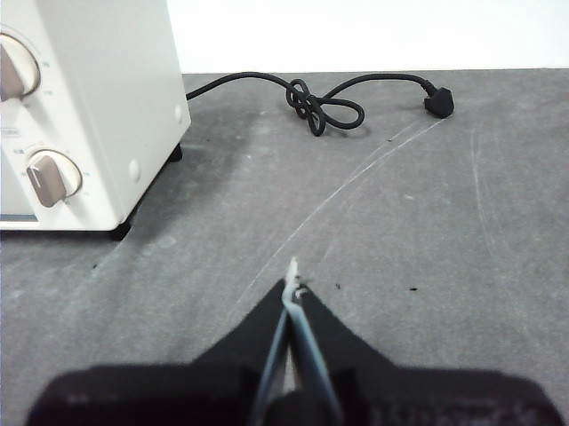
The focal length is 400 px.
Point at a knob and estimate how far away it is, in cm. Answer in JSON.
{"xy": [54, 175], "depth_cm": 27.2}
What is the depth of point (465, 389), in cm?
5.5
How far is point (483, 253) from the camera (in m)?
0.308
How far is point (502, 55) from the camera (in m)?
0.666
